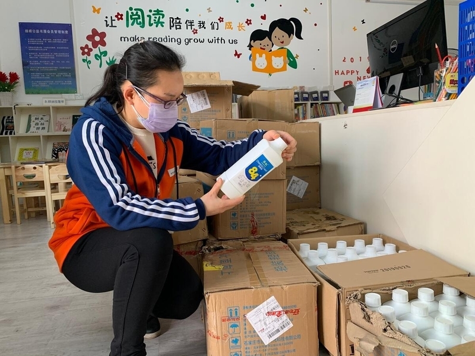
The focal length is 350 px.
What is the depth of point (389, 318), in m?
0.879
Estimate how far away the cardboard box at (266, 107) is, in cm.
222.3
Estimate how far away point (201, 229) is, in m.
1.527
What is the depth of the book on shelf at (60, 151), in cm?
436.7
